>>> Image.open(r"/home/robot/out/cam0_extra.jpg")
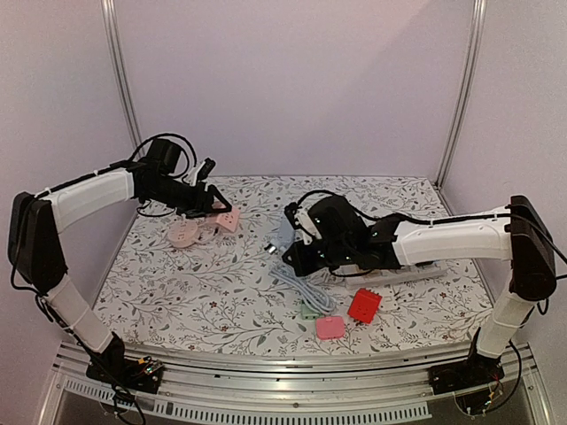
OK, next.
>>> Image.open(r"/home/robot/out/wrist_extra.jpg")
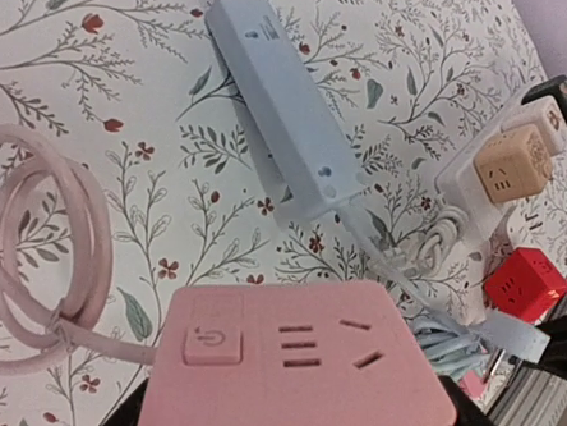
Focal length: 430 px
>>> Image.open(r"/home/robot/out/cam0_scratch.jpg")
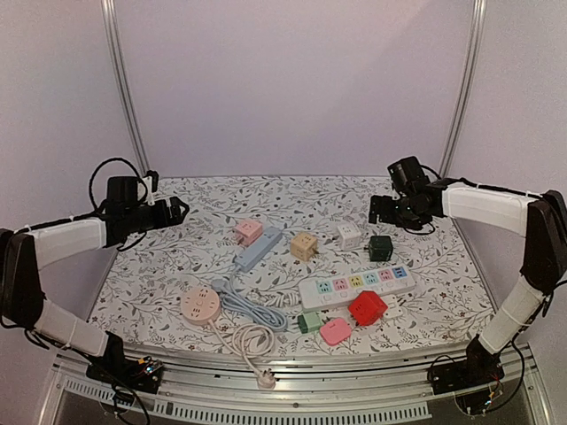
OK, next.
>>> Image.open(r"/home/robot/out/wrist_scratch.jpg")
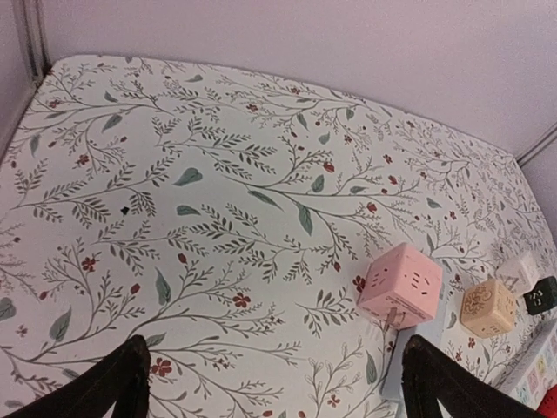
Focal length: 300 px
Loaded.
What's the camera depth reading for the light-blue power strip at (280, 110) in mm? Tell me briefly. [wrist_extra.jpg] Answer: Estimated at 280 millimetres.
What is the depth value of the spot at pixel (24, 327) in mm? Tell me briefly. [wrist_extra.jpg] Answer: It's about 203 millimetres away.
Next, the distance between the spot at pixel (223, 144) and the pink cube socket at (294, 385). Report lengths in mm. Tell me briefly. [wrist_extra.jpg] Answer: 236 millimetres
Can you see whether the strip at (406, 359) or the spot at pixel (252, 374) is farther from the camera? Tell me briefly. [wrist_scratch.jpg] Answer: The spot at pixel (252, 374) lies farther out.
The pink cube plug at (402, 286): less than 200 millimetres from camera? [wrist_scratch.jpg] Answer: nope
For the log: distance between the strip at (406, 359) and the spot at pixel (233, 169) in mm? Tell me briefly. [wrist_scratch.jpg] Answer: Roughly 264 millimetres.
